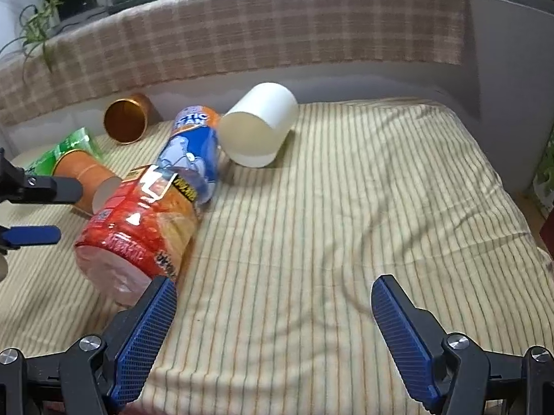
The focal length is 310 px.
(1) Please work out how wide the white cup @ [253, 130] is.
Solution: Roughly 7 cm
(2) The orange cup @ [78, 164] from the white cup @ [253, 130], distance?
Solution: Roughly 20 cm
